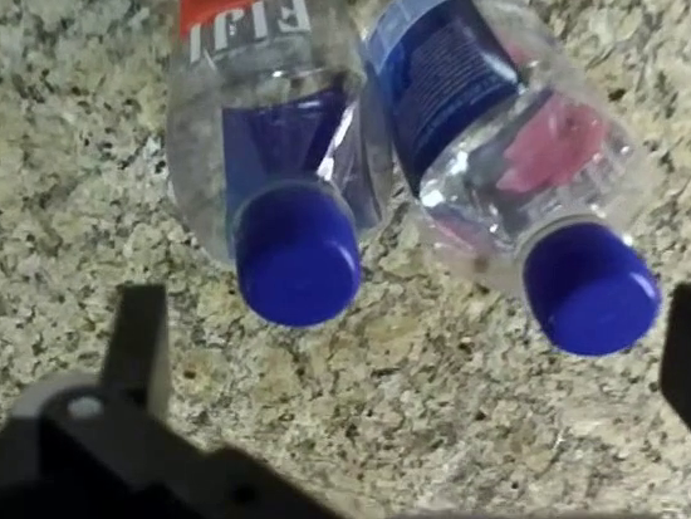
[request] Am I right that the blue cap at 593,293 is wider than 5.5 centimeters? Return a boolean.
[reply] false
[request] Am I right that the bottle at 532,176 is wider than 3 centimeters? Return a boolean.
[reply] true
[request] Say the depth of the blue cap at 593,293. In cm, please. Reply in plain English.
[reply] In this image, the depth of the blue cap at 593,293 is roughly 23.0 centimeters.
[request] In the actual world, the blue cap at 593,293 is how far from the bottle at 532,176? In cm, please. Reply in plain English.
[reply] Between the blue cap at 593,293 and the bottle at 532,176, the distance is 4.1 centimeters.
